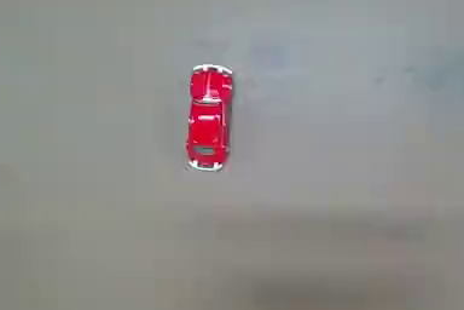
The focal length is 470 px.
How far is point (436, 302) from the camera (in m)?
0.574
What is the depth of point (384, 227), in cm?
55.7
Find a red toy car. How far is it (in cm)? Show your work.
Position in the image: (210, 80)
Edge pixels: (206, 170), (212, 65)
Span in pixels = √((212 − 206)² + (170 − 65)²) = 105 px
True span ≈ 11.6 cm
Distance = focal length × true span ÷ span in pixels = 470 × 11.6 ÷ 105 = 51.9 cm
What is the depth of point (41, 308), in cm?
59.2
